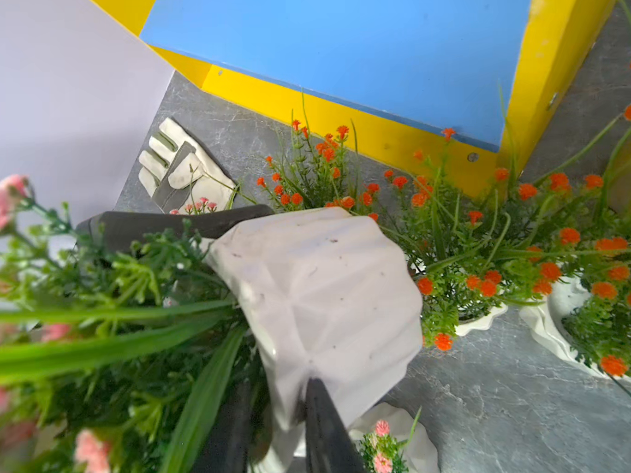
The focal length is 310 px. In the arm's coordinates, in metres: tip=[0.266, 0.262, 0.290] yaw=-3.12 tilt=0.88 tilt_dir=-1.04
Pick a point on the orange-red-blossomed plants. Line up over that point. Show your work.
Orange-red-blossomed plants: pixel (614, 269)
Spot straight below the gripper: (275, 400)
Gap right in the image ~ 0.120 m
Gap up in the image ~ 0.044 m
Image right, in the arm's axes = (cos(yaw), sin(yaw)) = (cos(-3.12), sin(-3.12)) = (-1.000, -0.022)
Image up, in the arm's axes = (-sin(yaw), cos(yaw)) = (0.022, -1.000)
Move = gap right * image right + gap up * image up = 0.120 * (-1.000, -0.022) + 0.044 * (0.022, -1.000) = (-0.119, -0.047) m
Goal = tip + move = (0.266, 0.262) + (-0.119, -0.047) = (0.147, 0.215) m
Distance to move = sqrt((-0.119)**2 + (-0.047)**2) = 0.128 m
Lined up already (within 0.02 m)? 0.128 >= 0.02, so no
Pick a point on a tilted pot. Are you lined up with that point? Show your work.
Tilted pot: pixel (323, 299)
Spot straight below the gripper: (275, 400)
Gap right in the image ~ 0.016 m
Gap up in the image ~ 0.028 m
Image right, in the arm's axes = (cos(yaw), sin(yaw)) = (cos(-3.12), sin(-3.12)) = (-1.000, -0.022)
Image up, in the arm's axes = (-sin(yaw), cos(yaw)) = (0.022, -1.000)
Move = gap right * image right + gap up * image up = 0.016 * (-1.000, -0.022) + 0.028 * (0.022, -1.000) = (-0.015, -0.028) m
Goal = tip + move = (0.266, 0.262) + (-0.015, -0.028) = (0.251, 0.234) m
Distance to move = sqrt((-0.015)**2 + (-0.028)**2) = 0.032 m
Lined up (within 0.02 m)? 0.032 >= 0.02, so no
